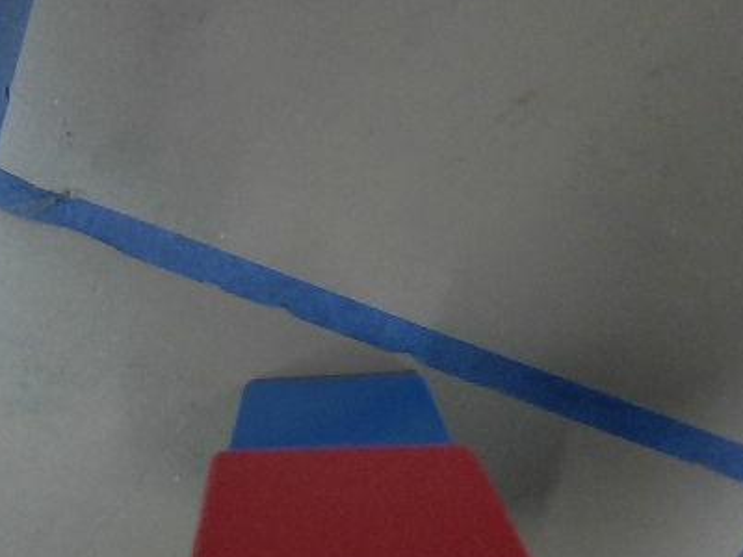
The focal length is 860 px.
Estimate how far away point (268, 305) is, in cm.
22.5
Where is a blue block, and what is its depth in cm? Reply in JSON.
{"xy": [364, 409], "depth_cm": 20.3}
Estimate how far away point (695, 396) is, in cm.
22.9
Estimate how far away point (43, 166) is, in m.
0.22
